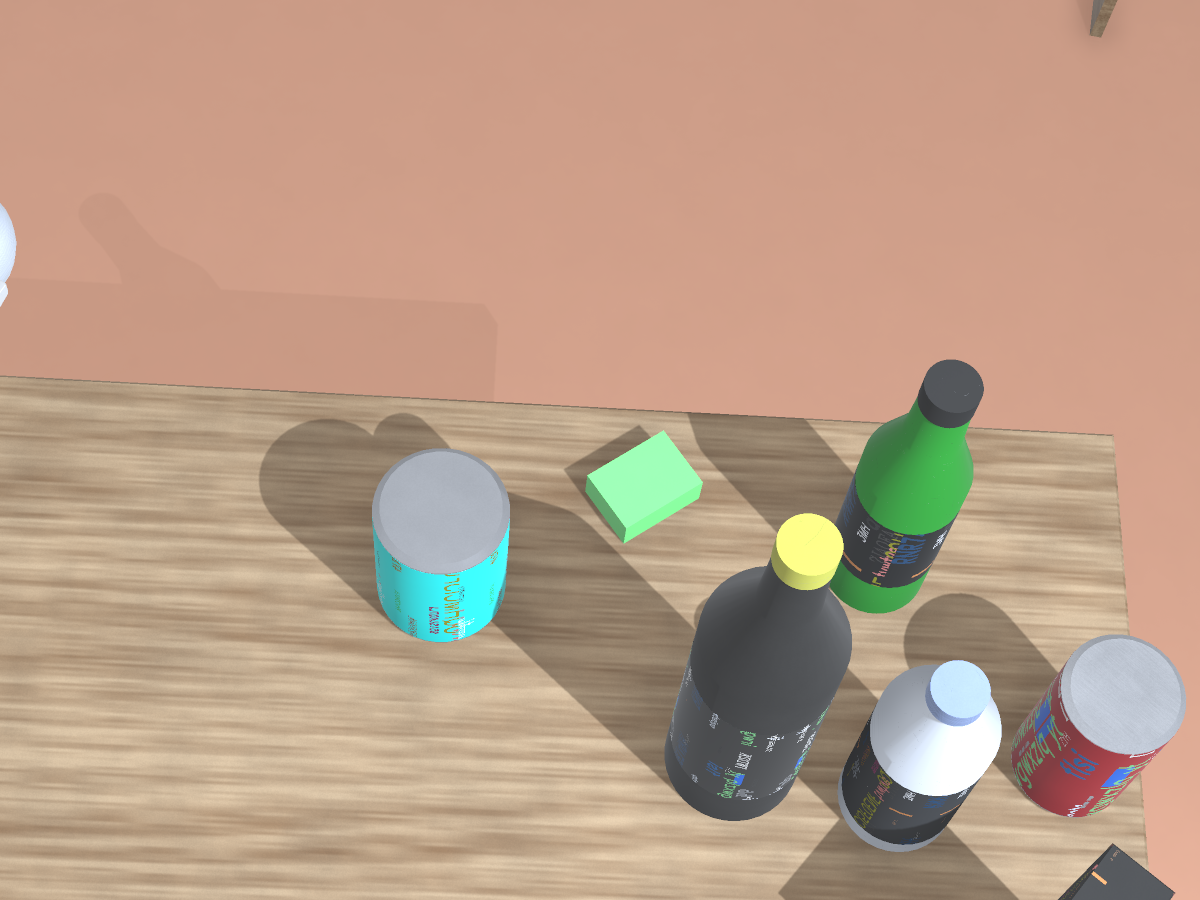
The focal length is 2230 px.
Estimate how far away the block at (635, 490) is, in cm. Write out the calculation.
True span ≈ 5.8 cm
Edge pixels: (601, 512), (685, 461)
Span in the image = √((685 - 601)² + (512 - 461)²) = 98 px
Depth = focal length × true span / span in the image = 2230 × 5.8 / 98 = 132.0 cm
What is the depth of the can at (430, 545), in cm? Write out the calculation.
True span ≈ 7.1 cm
Edge pixels: (374, 545), (507, 545)
Span in the image = 507 - 374 = 133 px
Depth = focal length × true span / span in the image = 2230 × 7.1 / 133 = 119.0 cm
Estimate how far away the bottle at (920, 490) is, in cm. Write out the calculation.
True span ≈ 5.8 cm
Edge pixels: (860, 460), (959, 510)
Span in the image = √((959 - 860)² + (510 - 460)²) = 111 px
Depth = focal length × true span / span in the image = 2230 × 5.8 / 111 = 116.5 cm
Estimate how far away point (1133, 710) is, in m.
1.15
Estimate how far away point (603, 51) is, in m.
2.61
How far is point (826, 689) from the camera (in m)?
1.08
